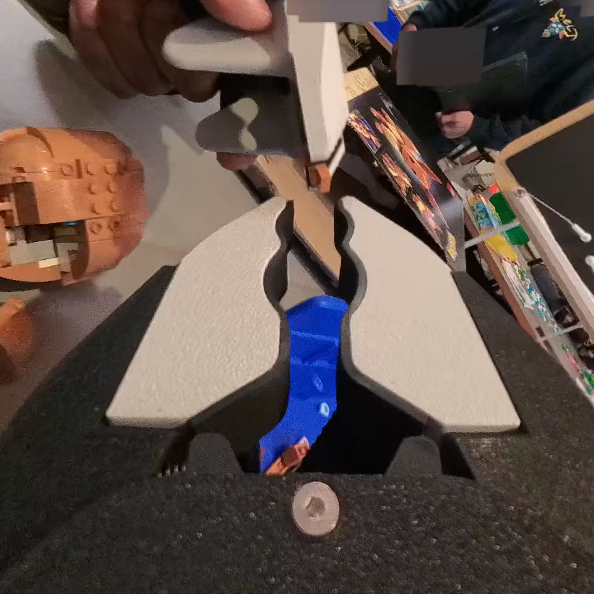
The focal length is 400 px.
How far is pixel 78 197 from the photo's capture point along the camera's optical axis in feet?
0.520

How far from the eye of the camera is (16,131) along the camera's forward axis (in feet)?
0.503

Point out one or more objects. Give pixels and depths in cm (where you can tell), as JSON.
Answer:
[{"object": "colourful booklet", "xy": [402, 163]}, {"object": "seated person", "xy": [537, 39], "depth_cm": 89.2}, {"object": "rounded brown brick model", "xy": [43, 205], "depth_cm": 15.2}]

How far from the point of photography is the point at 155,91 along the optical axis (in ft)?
0.591

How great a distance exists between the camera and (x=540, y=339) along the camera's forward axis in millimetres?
1568

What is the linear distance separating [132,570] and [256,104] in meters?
0.162

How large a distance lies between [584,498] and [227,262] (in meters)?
0.077

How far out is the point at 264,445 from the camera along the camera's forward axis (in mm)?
250

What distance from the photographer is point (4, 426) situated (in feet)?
0.559

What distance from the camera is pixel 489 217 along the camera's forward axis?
5.371 ft

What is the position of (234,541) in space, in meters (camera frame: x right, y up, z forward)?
(-0.007, -0.027, 0.053)

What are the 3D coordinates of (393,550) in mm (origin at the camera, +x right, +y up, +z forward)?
(11, -28, 52)

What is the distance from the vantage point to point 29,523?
0.193ft

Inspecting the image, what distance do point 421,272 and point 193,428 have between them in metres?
0.058

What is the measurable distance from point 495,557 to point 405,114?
4.144 feet
